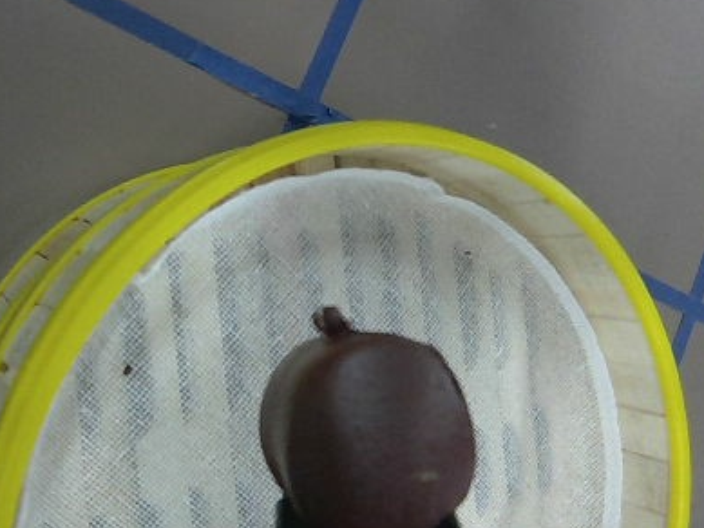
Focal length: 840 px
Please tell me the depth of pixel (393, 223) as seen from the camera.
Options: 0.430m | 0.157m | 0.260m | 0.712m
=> 0.260m
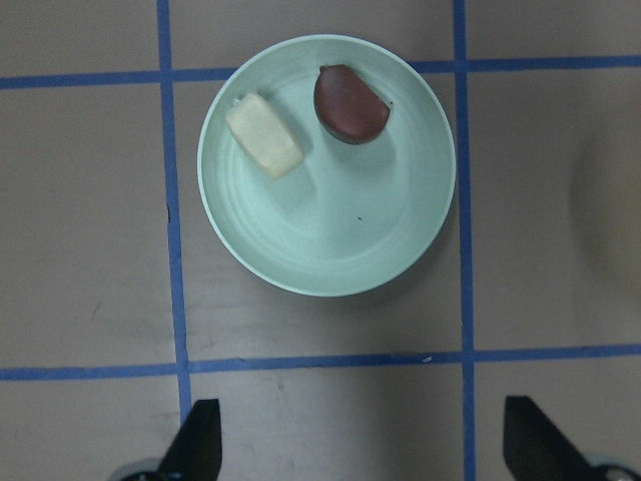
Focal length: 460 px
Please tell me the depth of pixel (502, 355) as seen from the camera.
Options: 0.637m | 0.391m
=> 0.391m
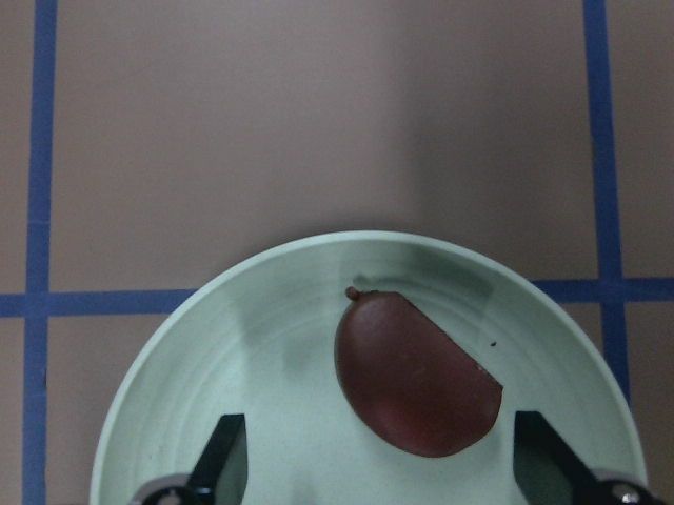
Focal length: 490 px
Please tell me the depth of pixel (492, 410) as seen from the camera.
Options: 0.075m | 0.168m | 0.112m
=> 0.168m
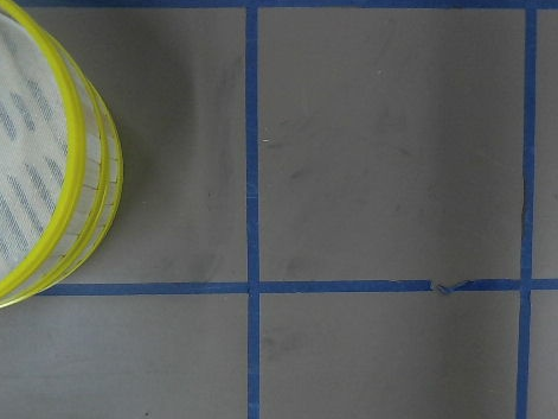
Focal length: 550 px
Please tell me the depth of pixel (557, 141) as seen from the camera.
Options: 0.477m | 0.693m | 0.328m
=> 0.477m
